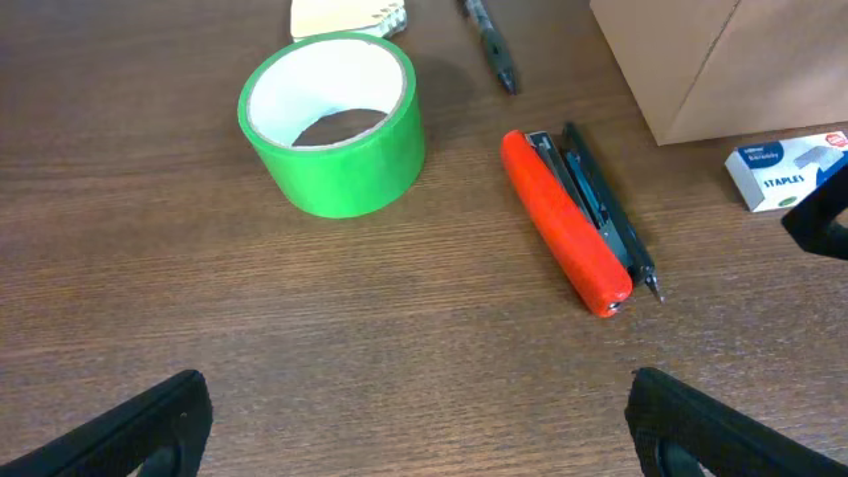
Is my end effector aligned on the green tape roll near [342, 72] inside 1 inch?
No.
What's the straight-line gap from fingertip to the black pen?
Approx. 10.0 inches.
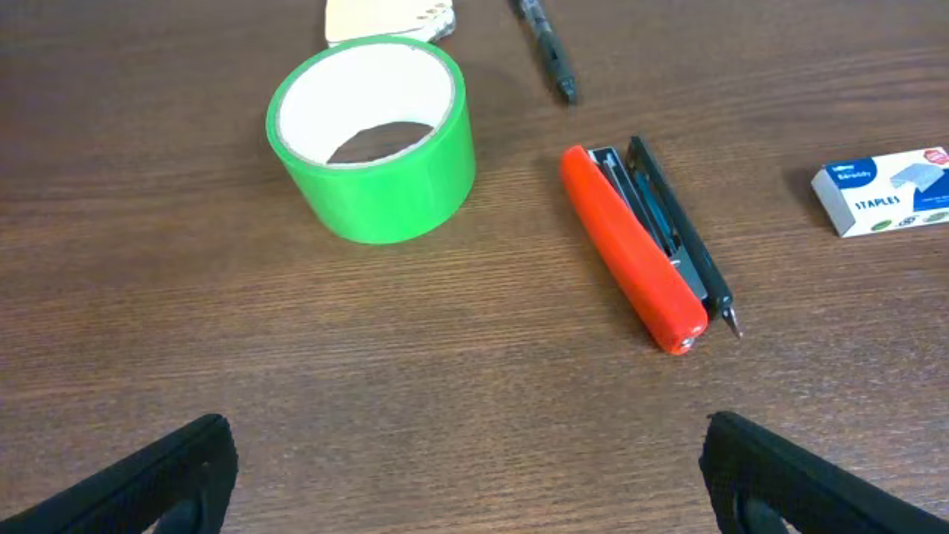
Is my end effector aligned on the pen near [549, 43] inside 2 inches?
No.
What's the straight-line gap from fingertip to the green tape roll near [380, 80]?
Approx. 8.1 inches.
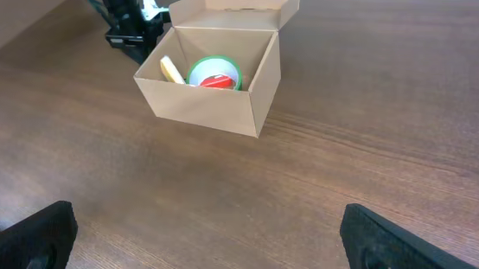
What's the straight-line gap from fingertip to the tape roll?
Approx. 15.4 inches.
